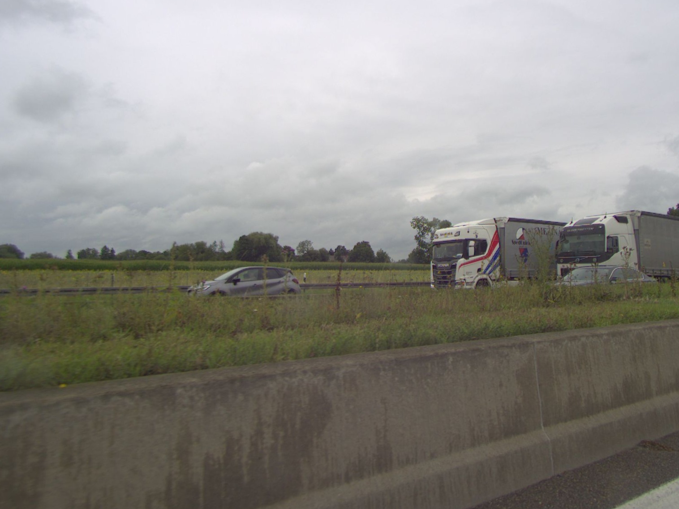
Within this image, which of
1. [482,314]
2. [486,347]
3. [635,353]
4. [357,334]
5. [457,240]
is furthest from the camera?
[457,240]

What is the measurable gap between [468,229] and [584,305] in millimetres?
16411

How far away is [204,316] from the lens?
166 inches

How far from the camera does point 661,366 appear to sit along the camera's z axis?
399 centimetres

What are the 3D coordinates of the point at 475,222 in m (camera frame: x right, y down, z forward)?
(6.81, -1.53, 21.71)

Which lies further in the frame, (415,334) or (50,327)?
(50,327)

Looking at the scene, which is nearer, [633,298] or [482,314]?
[482,314]

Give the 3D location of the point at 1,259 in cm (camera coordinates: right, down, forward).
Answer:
(-5742, 78, 7709)

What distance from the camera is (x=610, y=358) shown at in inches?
142

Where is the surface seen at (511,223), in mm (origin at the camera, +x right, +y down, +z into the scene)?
(8856, -1539, 22358)

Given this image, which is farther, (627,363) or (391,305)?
(391,305)

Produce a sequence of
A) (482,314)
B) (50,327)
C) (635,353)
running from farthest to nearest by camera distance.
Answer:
(482,314), (635,353), (50,327)

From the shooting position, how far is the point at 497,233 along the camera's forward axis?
22195 millimetres

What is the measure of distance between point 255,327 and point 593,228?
2054 cm

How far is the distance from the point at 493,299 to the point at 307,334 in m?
3.55

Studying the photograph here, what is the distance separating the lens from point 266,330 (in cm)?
349

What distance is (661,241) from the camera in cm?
2151

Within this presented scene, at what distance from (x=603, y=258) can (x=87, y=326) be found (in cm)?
2114

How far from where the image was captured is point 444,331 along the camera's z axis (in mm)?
3172

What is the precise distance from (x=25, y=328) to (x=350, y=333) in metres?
2.34

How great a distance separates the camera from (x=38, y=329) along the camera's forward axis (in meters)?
3.33

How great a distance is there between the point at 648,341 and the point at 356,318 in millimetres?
2704

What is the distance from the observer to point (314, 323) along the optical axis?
12.9ft
